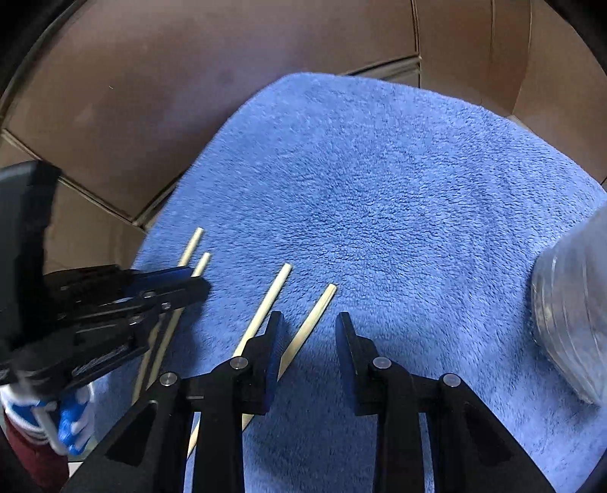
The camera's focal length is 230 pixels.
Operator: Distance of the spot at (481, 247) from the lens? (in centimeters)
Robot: It's about 11.0 cm away.
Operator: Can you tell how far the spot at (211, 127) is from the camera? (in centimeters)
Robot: 24.6 cm.
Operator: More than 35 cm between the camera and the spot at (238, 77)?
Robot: no
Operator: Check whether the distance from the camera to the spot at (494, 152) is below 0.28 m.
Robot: yes
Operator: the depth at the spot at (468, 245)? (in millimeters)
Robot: It's 113 mm away.
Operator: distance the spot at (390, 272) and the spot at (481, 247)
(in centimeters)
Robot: 6.0 cm
